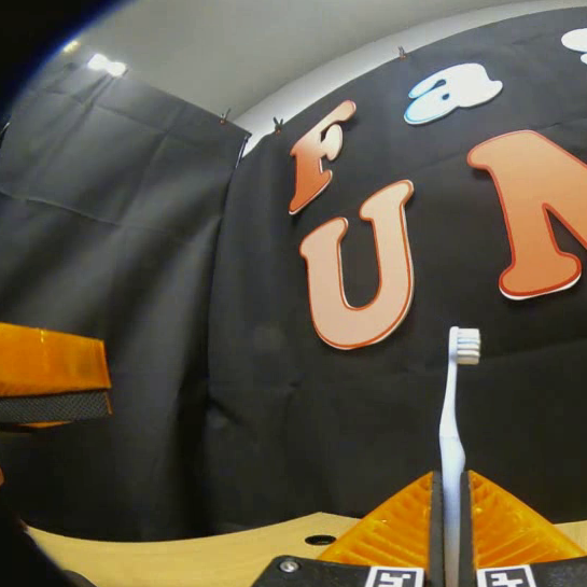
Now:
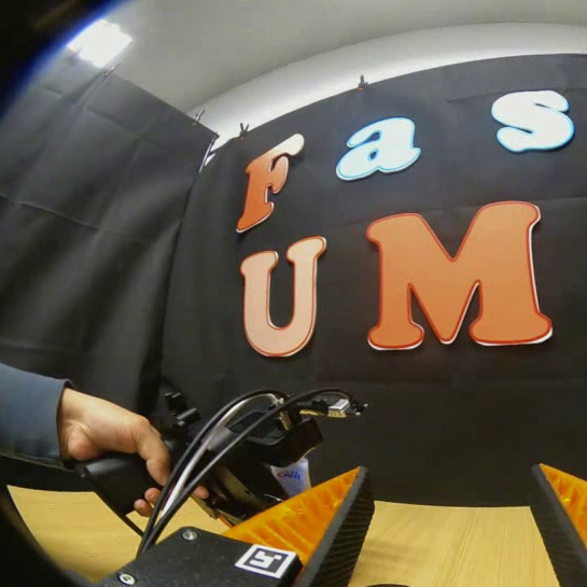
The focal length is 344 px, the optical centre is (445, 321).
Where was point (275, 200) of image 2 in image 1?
[332, 167]
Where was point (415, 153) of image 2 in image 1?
[496, 85]
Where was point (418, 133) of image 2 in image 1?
[490, 70]
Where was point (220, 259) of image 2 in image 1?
[271, 248]
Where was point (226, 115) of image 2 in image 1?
[256, 120]
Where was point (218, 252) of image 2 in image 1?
[268, 242]
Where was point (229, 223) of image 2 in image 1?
[279, 208]
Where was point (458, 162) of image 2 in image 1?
[550, 85]
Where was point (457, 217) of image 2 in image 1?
[575, 129]
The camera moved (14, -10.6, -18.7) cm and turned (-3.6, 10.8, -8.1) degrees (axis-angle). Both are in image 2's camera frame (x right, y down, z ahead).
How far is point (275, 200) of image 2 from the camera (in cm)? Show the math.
In image 1: (332, 167)
Lens distortion: too large to triangulate
Depth ≈ 77.1 cm
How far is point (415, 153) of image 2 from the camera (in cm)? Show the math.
In image 1: (496, 85)
Lens distortion: too large to triangulate
Depth ≈ 66.9 cm
